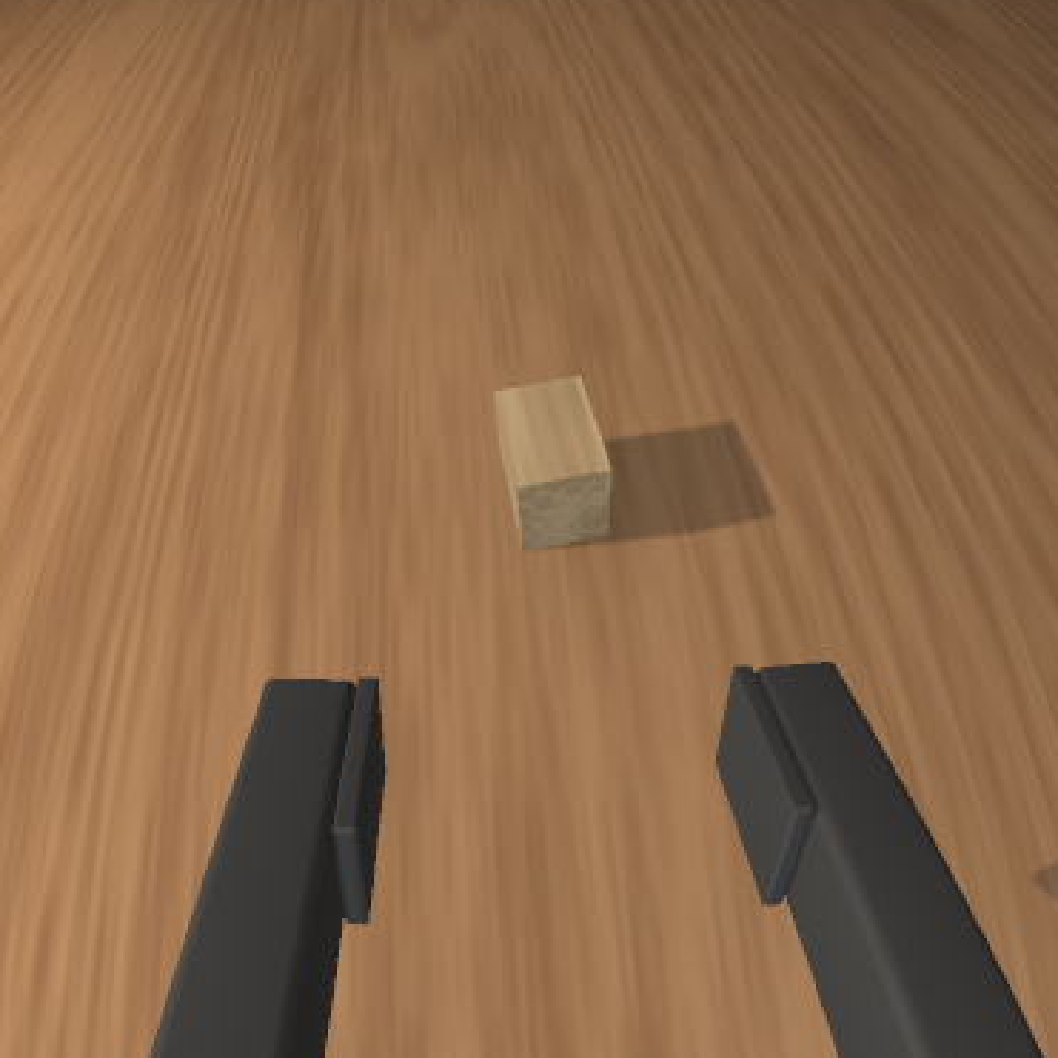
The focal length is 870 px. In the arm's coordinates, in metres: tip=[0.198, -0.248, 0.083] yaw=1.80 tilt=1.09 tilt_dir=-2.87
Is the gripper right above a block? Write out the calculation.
Block: at (554, 463)
Where the gripper would land if lowered straight down: (557, 864)
Offset right in the image ~ 0.005 m
Offset up in the image ~ 0.081 m
Image right, in the arm's axes = (cos(yaw), sin(yaw)) = (cos(1.80), sin(1.80)) = (-0.227, 0.974)
Image up, in the arm's axes = (-sin(yaw), cos(yaw)) = (-0.974, -0.227)
Move = offset right * image right + offset up * image up = 0.005 * (-0.227, 0.974) + 0.081 * (-0.974, -0.227) = (-0.080, -0.014) m
Target = tip + move = (0.198, -0.248) + (-0.080, -0.014) = (0.118, -0.262) m
Distance to move = sqrt((-0.080)**2 + (-0.014)**2) = 0.081 m
Lined up (within 0.02 m)? 0.081 >= 0.02, so no
